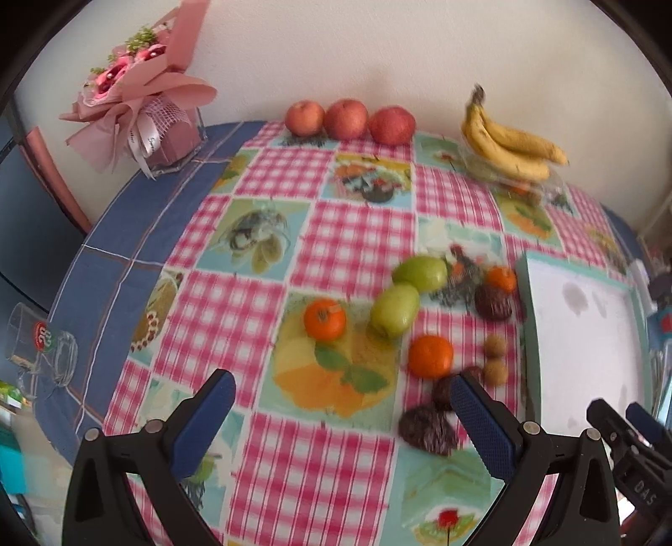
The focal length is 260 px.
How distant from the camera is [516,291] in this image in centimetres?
24.3

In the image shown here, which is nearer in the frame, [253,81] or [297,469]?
[297,469]

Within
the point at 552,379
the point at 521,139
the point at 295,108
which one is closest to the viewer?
the point at 552,379

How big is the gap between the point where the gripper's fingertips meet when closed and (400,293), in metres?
0.097

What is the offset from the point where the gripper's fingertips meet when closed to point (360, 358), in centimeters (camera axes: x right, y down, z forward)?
(1.7, 1.8, 8.5)

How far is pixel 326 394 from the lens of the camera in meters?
0.201

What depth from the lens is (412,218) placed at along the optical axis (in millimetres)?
286

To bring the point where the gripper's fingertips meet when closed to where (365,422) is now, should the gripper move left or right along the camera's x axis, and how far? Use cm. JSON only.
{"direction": "right", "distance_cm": 2.0}

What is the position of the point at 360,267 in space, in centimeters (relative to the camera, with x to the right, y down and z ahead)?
(2.0, -2.9, 25.8)

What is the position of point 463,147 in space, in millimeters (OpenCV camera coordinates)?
(186, -226, 312)

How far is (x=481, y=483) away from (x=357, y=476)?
0.369 feet

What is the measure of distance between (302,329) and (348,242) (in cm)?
10.7

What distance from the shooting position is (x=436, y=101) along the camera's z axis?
34.2cm

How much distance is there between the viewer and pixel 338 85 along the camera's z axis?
1.158ft

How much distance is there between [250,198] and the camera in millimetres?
307

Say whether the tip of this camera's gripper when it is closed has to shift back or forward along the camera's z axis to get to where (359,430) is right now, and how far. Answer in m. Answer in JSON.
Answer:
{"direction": "forward", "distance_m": 0.055}

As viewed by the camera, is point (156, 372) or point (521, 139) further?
point (521, 139)

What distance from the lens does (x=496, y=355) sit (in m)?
0.201

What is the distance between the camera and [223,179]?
33.1cm

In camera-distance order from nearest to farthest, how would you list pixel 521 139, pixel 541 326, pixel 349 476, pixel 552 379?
1. pixel 349 476
2. pixel 552 379
3. pixel 541 326
4. pixel 521 139

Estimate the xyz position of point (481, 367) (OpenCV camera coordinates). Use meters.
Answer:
(0.131, 0.067, 0.207)

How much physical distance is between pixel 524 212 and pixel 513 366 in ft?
0.785

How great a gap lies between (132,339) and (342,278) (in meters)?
0.245

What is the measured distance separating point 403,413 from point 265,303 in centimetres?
15.7

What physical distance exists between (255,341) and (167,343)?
100 mm

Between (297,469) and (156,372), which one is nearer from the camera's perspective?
(297,469)

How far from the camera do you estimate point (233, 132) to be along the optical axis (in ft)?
1.358
